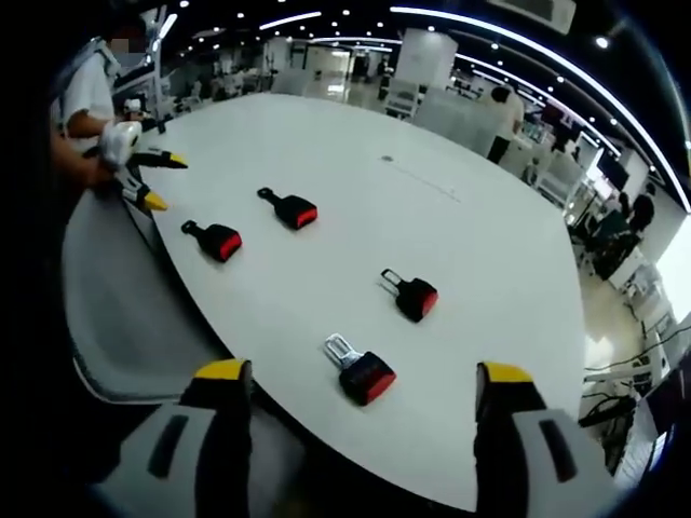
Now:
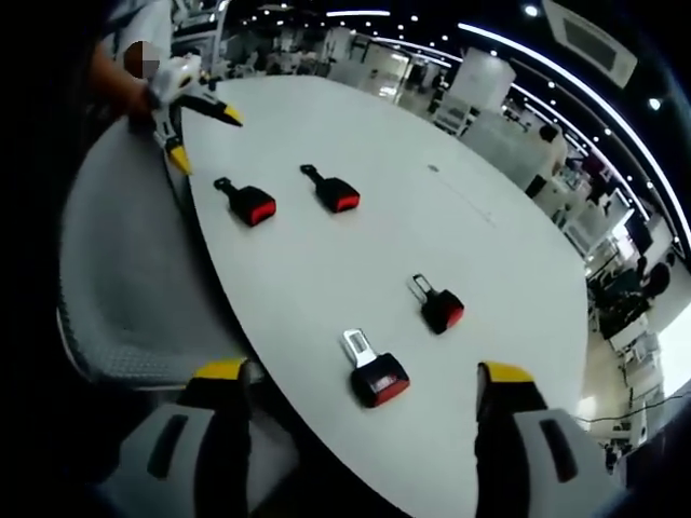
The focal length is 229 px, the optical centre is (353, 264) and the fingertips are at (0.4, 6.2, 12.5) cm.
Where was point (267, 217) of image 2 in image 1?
[235, 250]
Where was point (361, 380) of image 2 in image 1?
[349, 381]
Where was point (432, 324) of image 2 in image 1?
[408, 314]
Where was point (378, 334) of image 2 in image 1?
[358, 333]
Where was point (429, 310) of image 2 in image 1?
[403, 301]
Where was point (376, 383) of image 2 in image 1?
[364, 381]
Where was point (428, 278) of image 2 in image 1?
[396, 271]
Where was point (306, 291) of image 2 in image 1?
[283, 310]
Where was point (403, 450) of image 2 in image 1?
[405, 438]
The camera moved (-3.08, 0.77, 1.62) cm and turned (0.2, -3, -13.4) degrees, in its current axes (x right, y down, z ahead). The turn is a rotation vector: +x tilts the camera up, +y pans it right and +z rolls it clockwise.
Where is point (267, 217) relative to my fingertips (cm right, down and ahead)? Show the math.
Match in image 1: (235, 250)
Lens distortion: too large to triangulate
Estimated depth ≈ 32.0 cm
Right of the camera ≈ -12.9 cm
Down from the camera ≈ -7.0 cm
Offset = (right, down, depth) − fingertips = (-12.9, -7.0, 32.0) − (0.4, 6.2, 12.5) = (-13.3, -13.2, 19.5) cm
If I closed now, would that point be between the fingertips? no
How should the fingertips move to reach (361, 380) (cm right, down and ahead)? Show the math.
Match in image 1: (349, 381)
Lens distortion: too large to triangulate
Estimated depth ≈ 20.3 cm
Right of the camera ≈ 0.8 cm
Down from the camera ≈ 11.4 cm
Offset = (right, down, depth) − fingertips = (0.8, 11.4, 20.3) − (0.4, 6.2, 12.5) = (0.4, 5.2, 7.8) cm
If I closed now, would that point be between the fingertips? no
